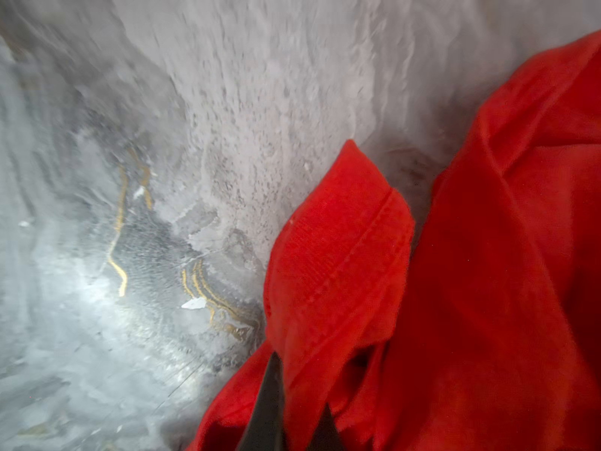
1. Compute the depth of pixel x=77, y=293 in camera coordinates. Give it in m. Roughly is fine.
Depth: 0.12 m.
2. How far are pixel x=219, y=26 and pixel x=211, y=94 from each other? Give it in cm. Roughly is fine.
Looks like 3 cm.
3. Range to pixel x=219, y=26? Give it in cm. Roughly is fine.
12 cm.
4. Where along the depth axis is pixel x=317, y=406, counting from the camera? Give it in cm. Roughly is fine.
I'd estimate 7 cm.
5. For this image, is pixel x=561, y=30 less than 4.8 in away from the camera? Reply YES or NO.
NO
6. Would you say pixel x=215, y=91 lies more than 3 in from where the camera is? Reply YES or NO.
YES
